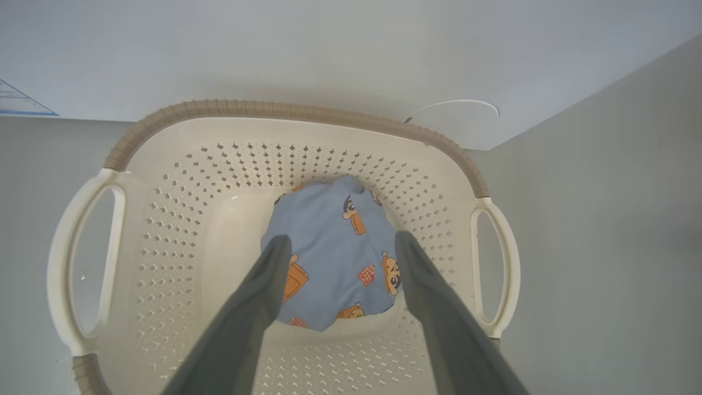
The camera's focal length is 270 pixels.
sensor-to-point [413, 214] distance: 30 centimetres
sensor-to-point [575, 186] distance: 46 centimetres
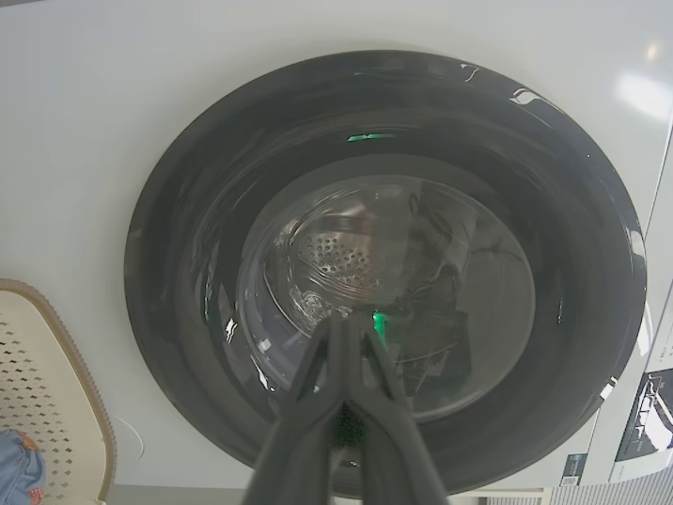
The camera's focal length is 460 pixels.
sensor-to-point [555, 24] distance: 34 centimetres
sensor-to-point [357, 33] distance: 35 centimetres
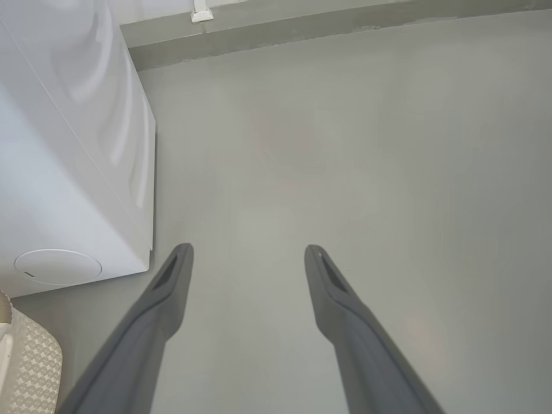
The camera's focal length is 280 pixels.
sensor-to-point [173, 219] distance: 51 centimetres
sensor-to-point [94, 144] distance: 32 centimetres
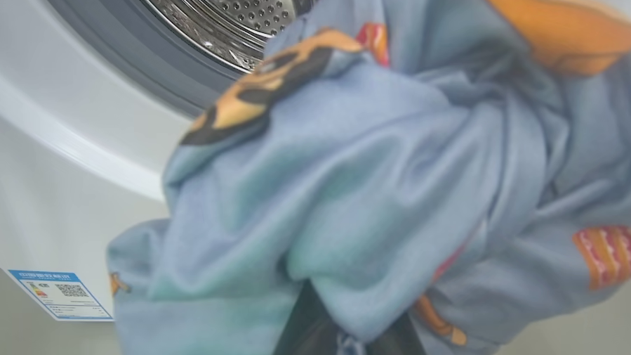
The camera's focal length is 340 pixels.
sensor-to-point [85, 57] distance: 25 centimetres
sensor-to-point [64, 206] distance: 31 centimetres
